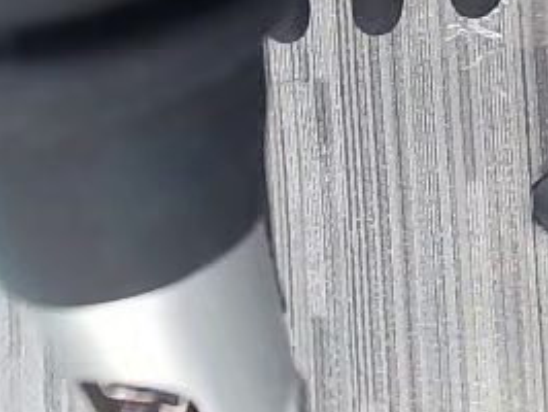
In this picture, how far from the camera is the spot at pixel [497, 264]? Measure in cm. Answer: Approximately 56.3 cm.
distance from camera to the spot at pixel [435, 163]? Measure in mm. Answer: Roughly 576 mm from the viewpoint.
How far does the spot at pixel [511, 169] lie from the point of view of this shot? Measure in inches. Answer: About 21.8 in.
